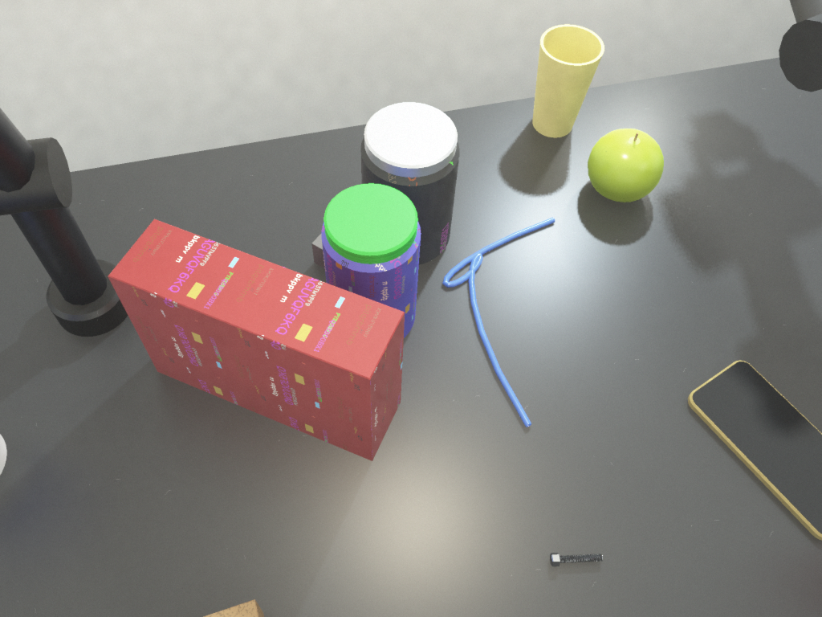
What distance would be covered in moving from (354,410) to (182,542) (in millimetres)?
180

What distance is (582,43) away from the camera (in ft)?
2.666

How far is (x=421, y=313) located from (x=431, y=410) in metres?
0.104

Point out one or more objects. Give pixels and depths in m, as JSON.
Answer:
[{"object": "jar", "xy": [374, 247], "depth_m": 0.581}, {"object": "box", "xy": [265, 337], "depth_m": 0.531}]

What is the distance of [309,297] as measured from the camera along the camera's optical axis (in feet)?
1.806

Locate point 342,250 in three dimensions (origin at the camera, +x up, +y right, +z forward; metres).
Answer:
(0.046, -0.054, 0.585)

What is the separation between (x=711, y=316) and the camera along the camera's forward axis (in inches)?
28.87

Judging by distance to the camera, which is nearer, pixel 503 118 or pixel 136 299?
pixel 136 299

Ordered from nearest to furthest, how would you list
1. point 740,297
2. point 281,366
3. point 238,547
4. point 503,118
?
point 281,366
point 238,547
point 740,297
point 503,118

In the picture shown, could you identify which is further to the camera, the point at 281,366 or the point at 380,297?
the point at 380,297

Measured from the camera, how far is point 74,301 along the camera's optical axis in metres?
0.671

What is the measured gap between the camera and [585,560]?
1.947 ft

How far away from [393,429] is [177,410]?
0.192m

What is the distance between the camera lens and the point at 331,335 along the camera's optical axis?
1.749 feet

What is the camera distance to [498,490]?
2.063 feet

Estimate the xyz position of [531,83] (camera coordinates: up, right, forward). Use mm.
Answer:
(392, 211, 1302)

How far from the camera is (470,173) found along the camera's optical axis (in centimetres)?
82.9

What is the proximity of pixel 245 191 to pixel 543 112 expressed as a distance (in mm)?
343
